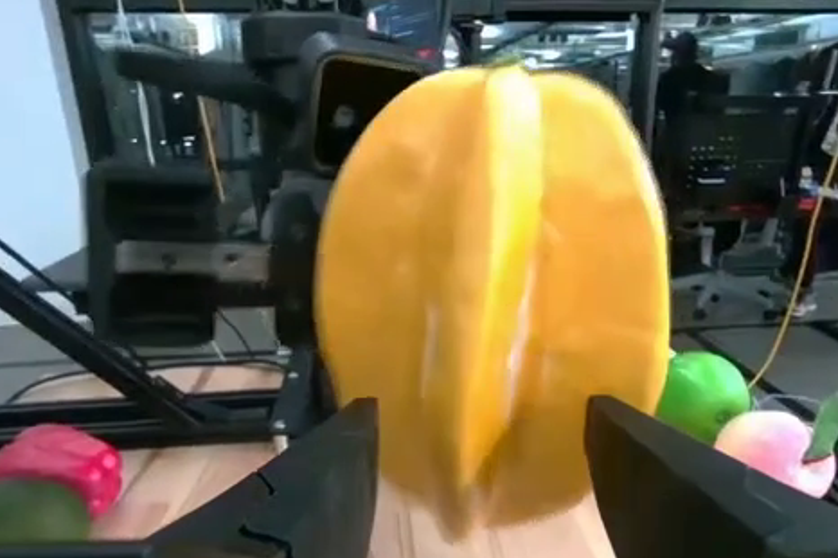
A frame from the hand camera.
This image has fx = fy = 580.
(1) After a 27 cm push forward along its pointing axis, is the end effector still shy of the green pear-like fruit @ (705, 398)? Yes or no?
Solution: yes
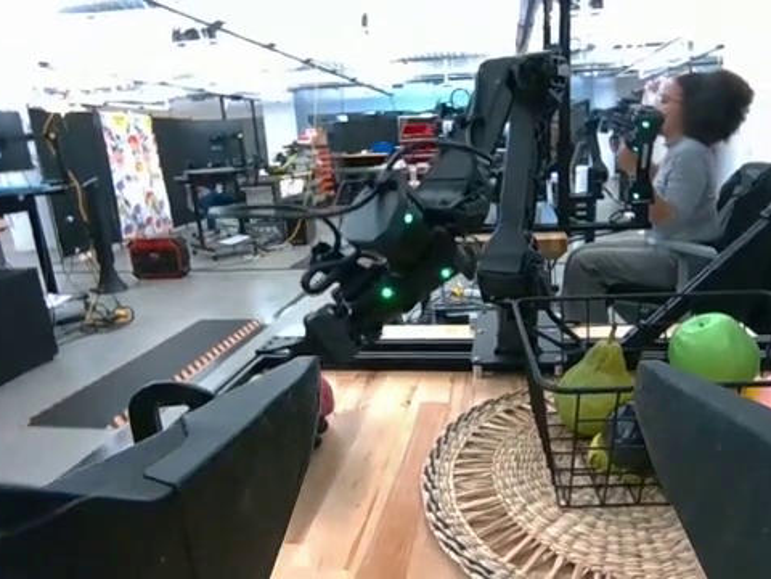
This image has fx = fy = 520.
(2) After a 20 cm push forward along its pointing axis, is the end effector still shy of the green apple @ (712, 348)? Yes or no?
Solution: yes
